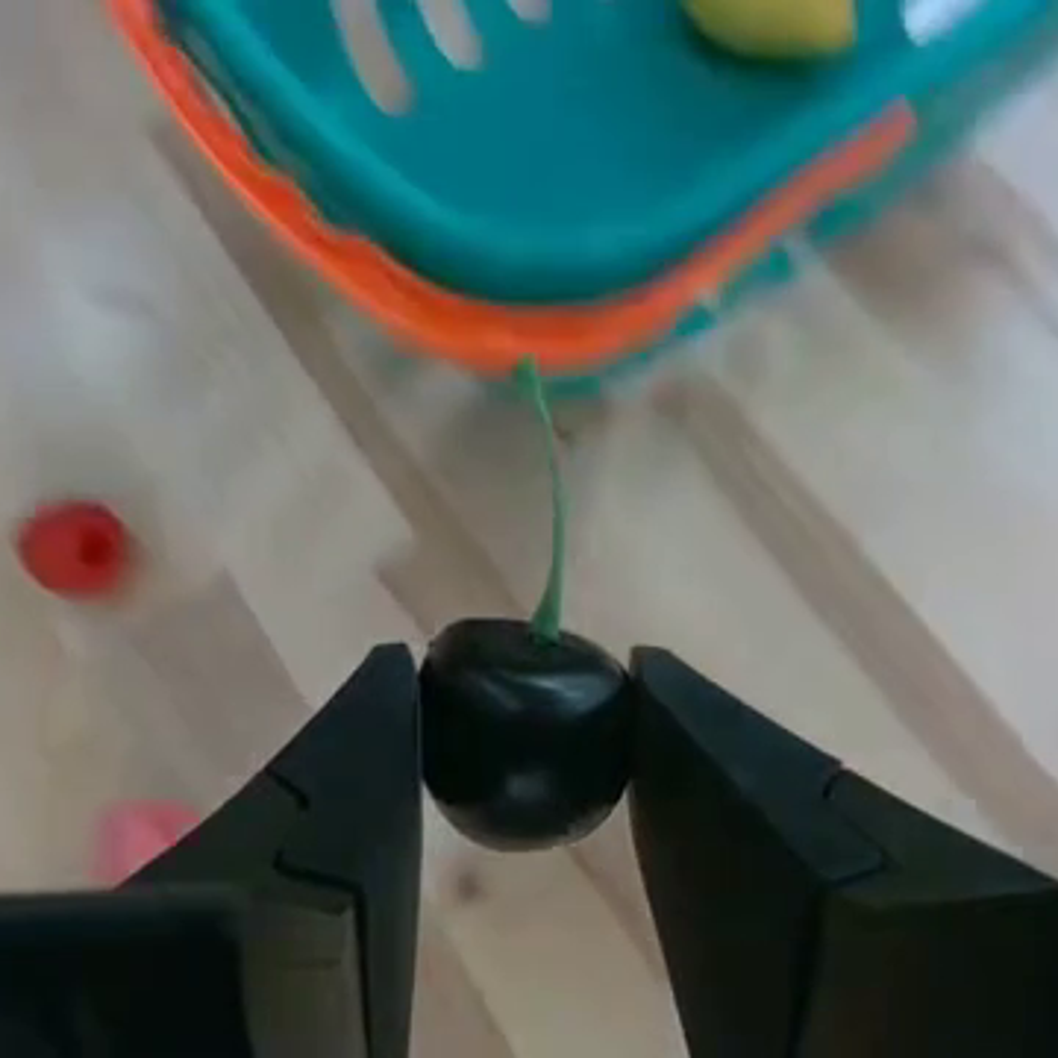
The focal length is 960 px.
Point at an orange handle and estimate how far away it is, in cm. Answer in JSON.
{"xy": [474, 333], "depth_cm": 15.9}
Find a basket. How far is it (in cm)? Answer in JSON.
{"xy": [606, 113], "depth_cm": 28.2}
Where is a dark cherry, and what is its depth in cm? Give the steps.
Position in the image: (527, 709)
Endpoints: (526, 624), (526, 847)
Apparent span = 847 - 624 = 223 px
Actual span: about 2.4 cm
Depth = focal length * actual span / apparent span = 960 * 2.4 / 223 = 10.3 cm
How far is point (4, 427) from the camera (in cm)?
25.3
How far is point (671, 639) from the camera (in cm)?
22.7
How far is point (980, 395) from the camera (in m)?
0.244
